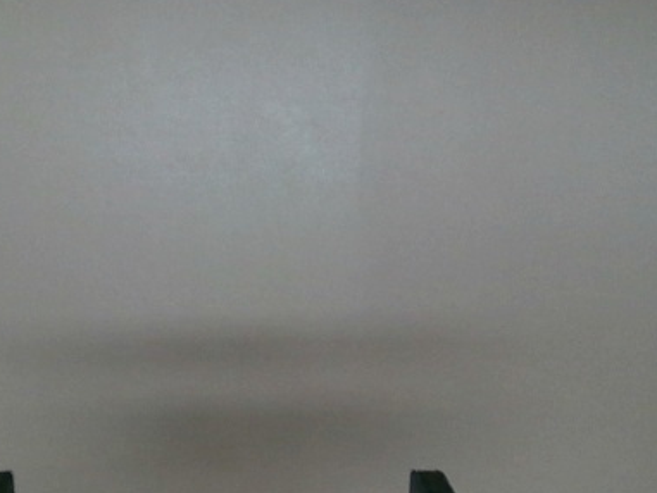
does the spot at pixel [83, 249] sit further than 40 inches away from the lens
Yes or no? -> No.
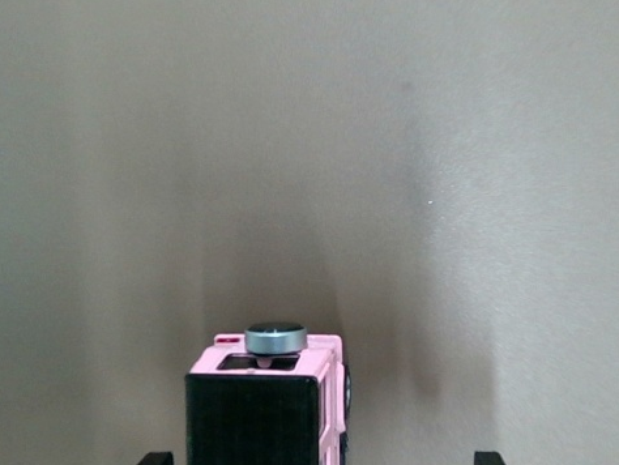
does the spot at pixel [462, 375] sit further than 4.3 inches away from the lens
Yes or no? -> Yes.
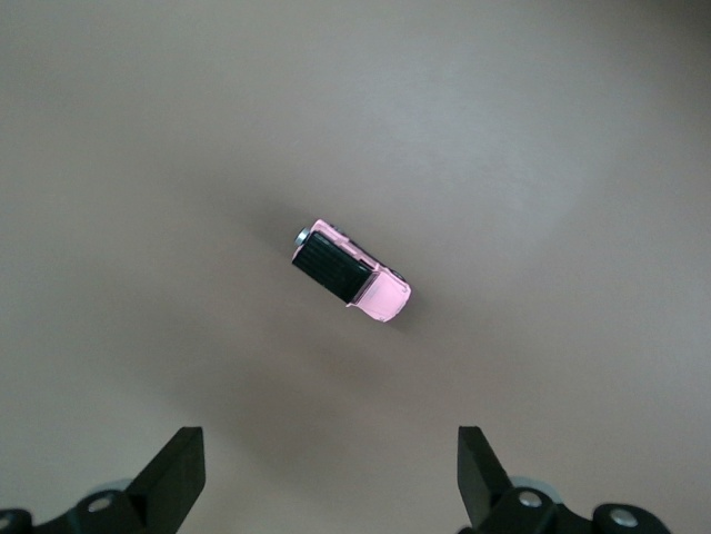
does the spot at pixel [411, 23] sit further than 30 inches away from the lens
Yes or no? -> No.
